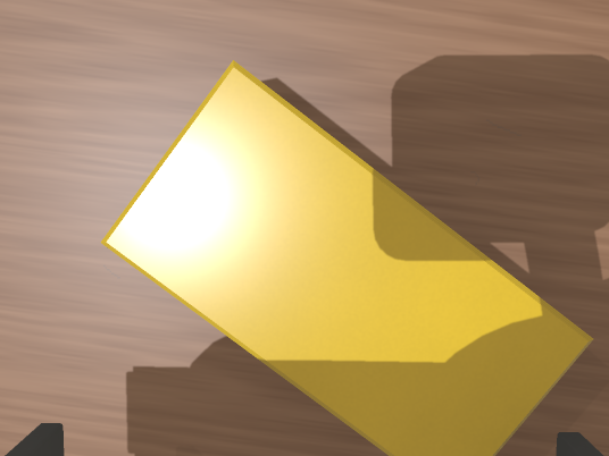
Can you estimate how far the point at (501, 158) is from the block at (344, 285)?
1. 3cm
2. 5cm
Answer: 2
Which is nearer to us in this shot, the point at (516, 444) or the point at (485, 307)?
1. the point at (485, 307)
2. the point at (516, 444)
Answer: 1
camera to the block at (344, 285) distance pls
1. 7cm
2. 11cm
Answer: 2
